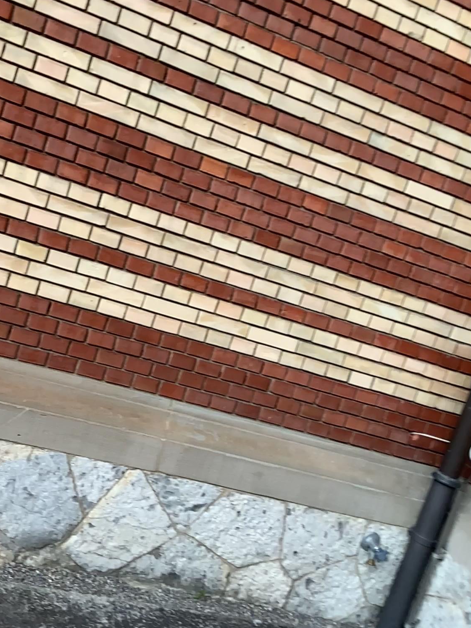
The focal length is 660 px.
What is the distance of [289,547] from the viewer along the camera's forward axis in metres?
3.22

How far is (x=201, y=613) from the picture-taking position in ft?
9.69

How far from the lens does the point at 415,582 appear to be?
10.7 feet

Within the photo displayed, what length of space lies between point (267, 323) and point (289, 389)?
35cm

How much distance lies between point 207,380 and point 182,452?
34cm

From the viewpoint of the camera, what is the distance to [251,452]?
3.10 metres

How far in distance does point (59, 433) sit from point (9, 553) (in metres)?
0.56

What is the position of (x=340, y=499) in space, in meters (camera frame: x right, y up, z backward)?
(0.50, -0.89, -3.24)

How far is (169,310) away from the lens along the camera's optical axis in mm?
2913

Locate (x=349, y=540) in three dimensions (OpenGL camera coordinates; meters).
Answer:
(0.56, -1.11, -3.30)

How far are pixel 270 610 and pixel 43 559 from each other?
3.56 feet

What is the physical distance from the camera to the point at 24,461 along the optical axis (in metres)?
2.76

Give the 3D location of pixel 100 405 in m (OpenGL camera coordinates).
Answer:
(-0.58, -0.39, -2.86)

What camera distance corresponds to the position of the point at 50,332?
9.16 feet

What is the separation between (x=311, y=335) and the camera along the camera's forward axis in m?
3.12

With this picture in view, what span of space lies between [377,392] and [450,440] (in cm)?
41

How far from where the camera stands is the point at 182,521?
303cm
